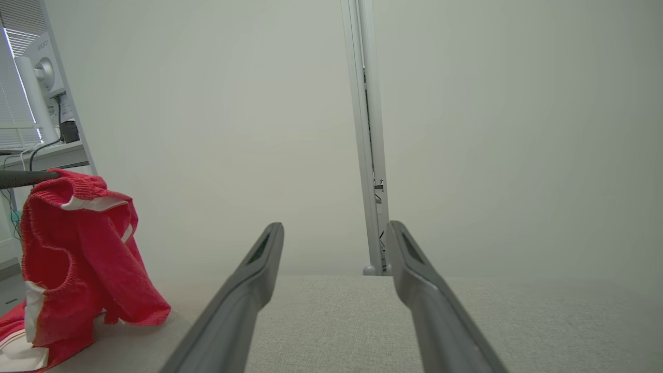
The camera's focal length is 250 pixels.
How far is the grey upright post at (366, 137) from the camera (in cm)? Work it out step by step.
Physical size ≈ 7.3 cm
Edges: (356, 138), (382, 136)
Size in pixels = √((382 − 356)² + (138 − 136)²) = 26 px
Depth = focal length × physical size / size in pixels = 250 × 7.3 / 26 = 70.2 cm
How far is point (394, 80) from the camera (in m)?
0.656
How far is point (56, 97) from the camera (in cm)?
92.3
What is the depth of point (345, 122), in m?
0.697
